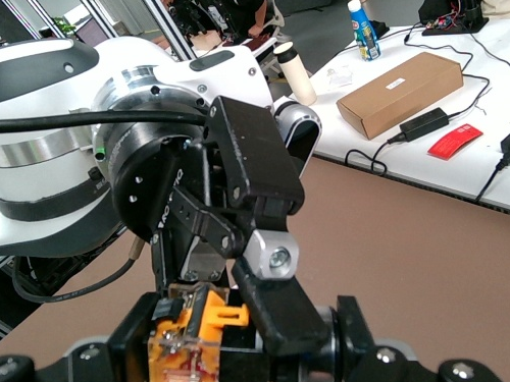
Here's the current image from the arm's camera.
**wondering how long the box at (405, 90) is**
~31.6 centimetres

